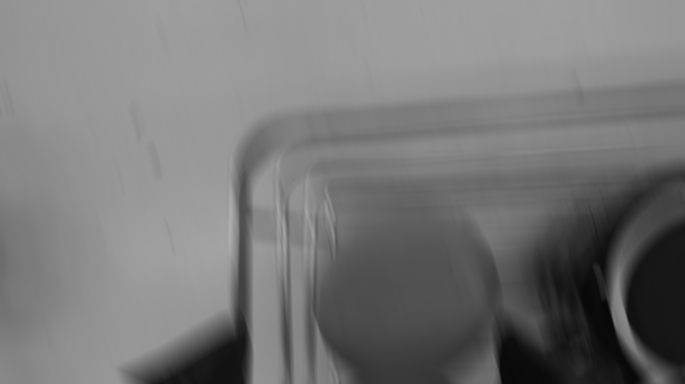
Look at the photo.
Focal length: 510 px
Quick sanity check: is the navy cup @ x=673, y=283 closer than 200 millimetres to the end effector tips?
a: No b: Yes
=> b
